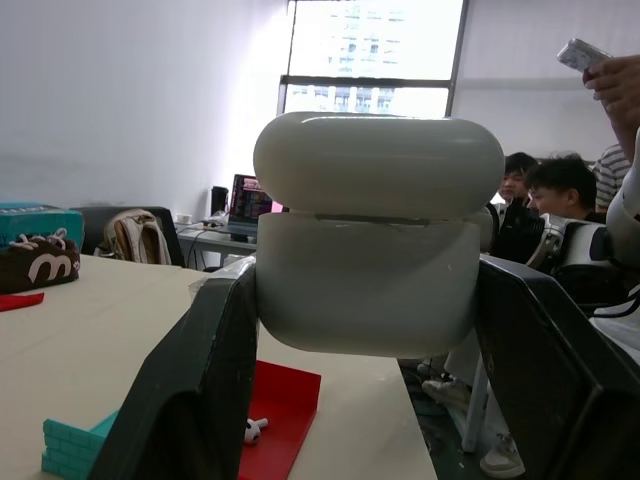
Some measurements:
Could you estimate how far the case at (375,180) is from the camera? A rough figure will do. 77 mm
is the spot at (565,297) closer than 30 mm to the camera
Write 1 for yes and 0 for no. 0
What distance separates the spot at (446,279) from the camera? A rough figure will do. 86 mm
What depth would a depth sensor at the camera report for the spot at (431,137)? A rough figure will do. 77 mm
